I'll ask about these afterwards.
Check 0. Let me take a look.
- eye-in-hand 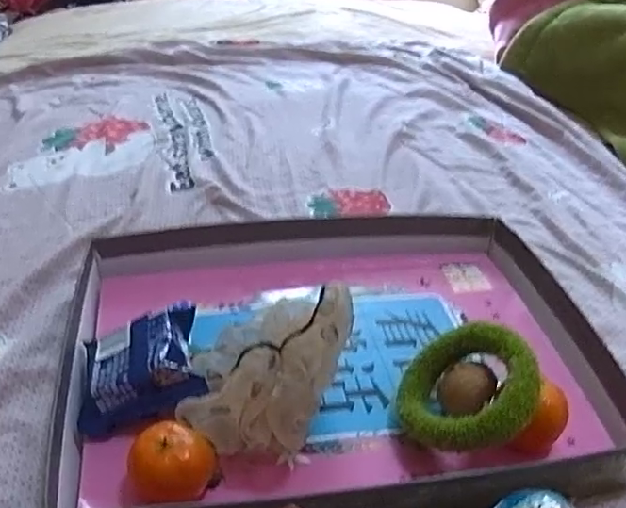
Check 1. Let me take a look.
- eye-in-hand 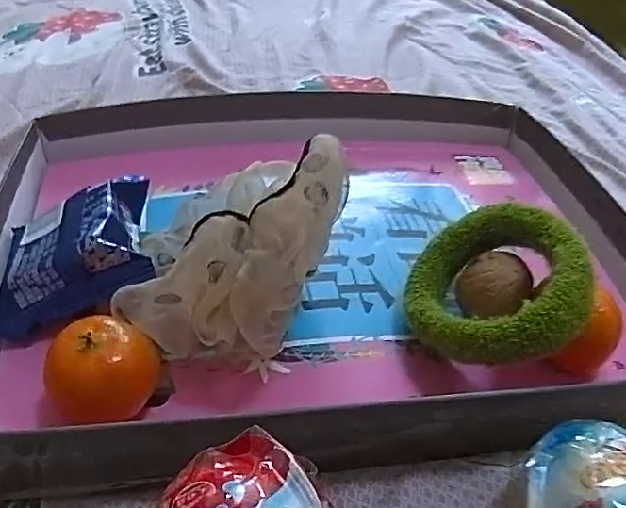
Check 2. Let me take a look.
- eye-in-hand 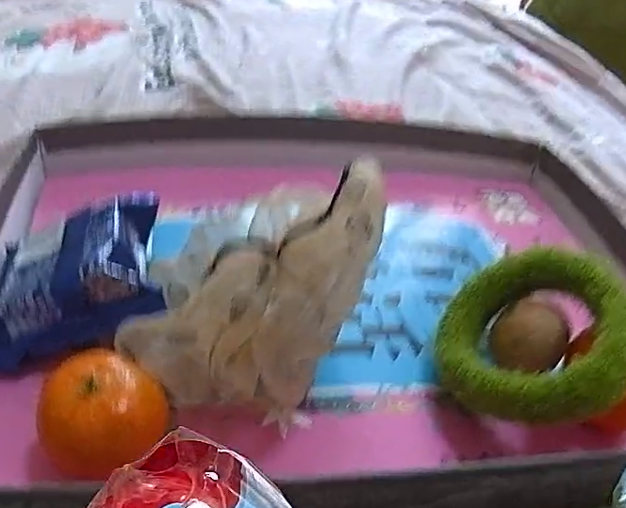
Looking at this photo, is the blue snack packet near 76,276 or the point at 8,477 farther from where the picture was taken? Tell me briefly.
Probably the blue snack packet near 76,276.
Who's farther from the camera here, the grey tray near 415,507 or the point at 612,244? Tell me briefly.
That's the point at 612,244.
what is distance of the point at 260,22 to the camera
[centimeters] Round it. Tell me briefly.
Depth: 56 cm.
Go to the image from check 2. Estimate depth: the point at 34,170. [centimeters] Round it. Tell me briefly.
I'd say 28 cm.
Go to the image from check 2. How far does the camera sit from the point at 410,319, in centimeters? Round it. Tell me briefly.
The depth is 23 cm.
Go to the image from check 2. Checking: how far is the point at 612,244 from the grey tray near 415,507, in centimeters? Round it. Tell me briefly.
Around 21 cm.
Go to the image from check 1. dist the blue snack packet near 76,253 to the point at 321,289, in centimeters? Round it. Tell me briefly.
About 10 cm apart.
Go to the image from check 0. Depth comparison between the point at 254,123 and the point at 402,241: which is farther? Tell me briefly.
Farther: the point at 254,123
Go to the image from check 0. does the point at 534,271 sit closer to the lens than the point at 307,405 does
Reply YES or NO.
NO.
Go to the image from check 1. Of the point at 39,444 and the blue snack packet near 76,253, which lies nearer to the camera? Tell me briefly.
The point at 39,444, I think.
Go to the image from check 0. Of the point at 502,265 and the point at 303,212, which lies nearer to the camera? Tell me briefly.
The point at 502,265 is closer.
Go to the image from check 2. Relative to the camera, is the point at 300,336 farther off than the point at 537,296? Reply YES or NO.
NO.
